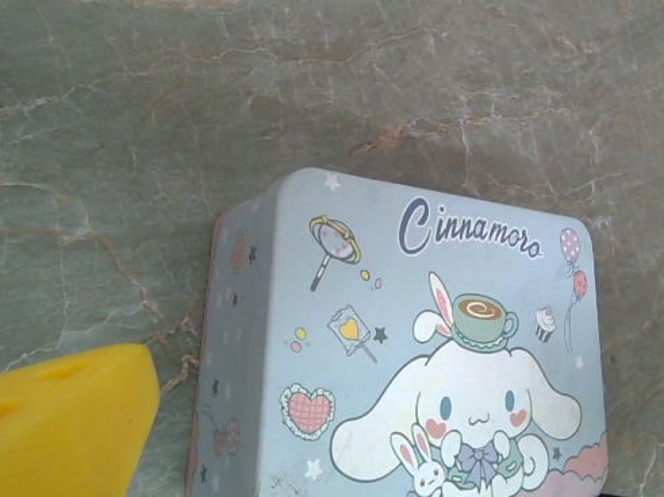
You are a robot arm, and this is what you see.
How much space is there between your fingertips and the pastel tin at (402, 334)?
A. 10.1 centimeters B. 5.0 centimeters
A
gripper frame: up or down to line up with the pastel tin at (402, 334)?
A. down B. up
A
